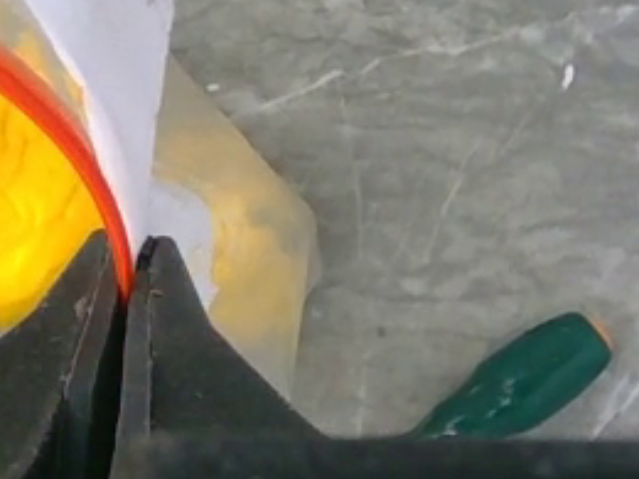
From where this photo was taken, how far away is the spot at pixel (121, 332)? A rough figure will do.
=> 4 in.
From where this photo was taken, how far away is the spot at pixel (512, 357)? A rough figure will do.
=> 15 in.
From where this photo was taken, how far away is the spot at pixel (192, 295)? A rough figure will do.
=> 5 in.
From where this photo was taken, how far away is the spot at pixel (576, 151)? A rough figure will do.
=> 16 in.
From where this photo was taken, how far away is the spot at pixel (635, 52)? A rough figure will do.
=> 16 in.
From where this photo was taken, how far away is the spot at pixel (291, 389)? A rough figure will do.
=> 15 in.
